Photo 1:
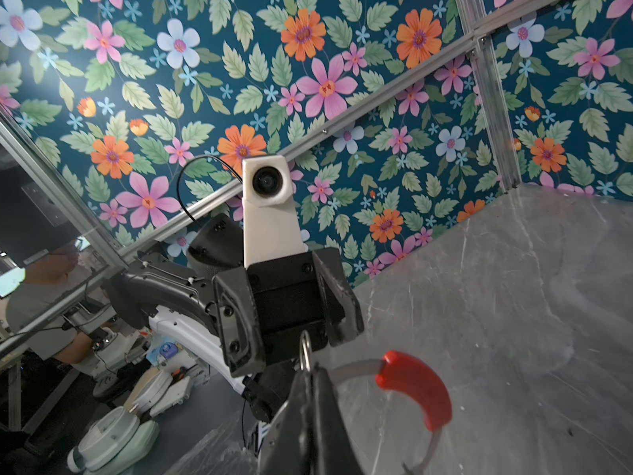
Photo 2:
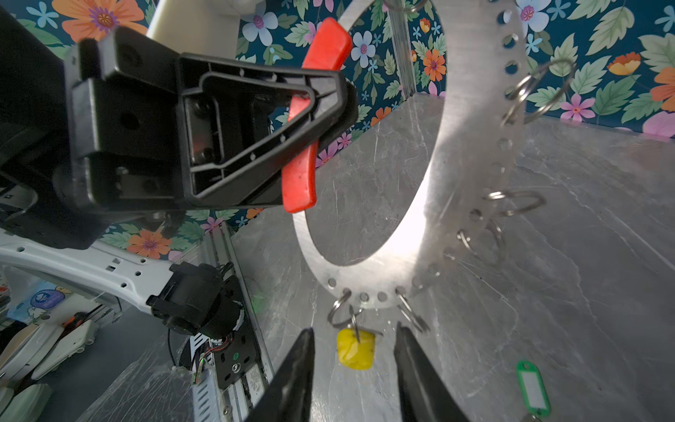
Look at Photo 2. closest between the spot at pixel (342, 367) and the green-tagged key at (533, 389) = The green-tagged key at (533, 389)
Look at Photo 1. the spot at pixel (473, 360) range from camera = 45 cm
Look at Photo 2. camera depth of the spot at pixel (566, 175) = 41 cm
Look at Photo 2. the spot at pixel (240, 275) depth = 52 cm
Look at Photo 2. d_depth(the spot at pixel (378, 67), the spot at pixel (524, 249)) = 41 cm
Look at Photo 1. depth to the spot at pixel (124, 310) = 41 cm
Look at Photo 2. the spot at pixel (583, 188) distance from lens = 39 cm
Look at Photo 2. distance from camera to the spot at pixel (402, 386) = 7 cm
